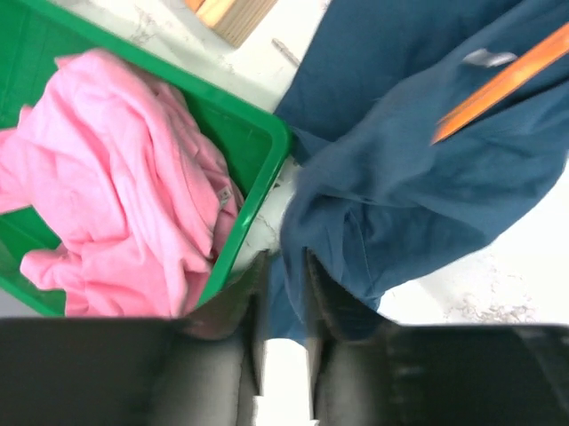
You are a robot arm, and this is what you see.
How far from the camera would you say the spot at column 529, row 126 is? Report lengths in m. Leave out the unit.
0.198
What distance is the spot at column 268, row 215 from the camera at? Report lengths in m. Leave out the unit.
0.307
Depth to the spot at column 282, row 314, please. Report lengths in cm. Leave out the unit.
28.9
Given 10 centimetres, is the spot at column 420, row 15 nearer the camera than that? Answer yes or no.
no
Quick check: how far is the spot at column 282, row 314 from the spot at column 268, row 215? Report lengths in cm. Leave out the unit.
8.5
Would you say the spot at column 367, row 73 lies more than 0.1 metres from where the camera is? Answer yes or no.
yes
